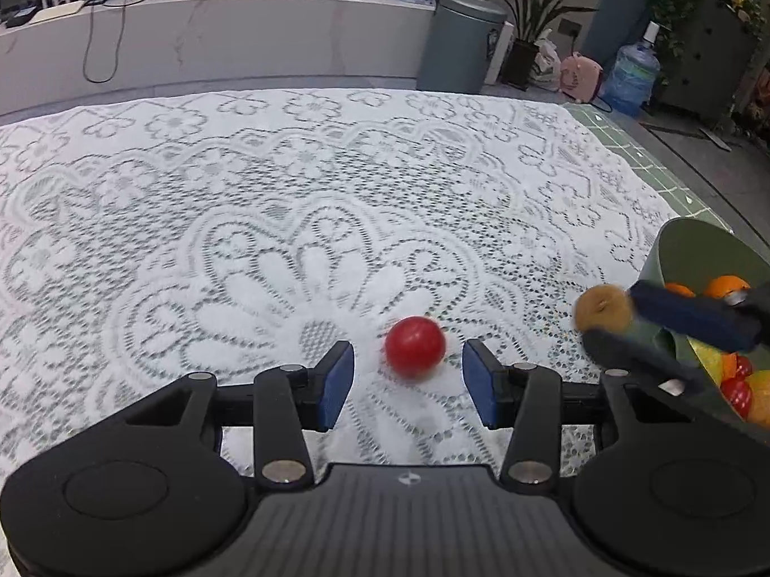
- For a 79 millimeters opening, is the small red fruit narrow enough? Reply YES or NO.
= YES
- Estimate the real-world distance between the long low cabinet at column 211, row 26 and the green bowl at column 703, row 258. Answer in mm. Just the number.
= 1433
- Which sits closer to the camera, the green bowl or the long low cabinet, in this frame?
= green bowl
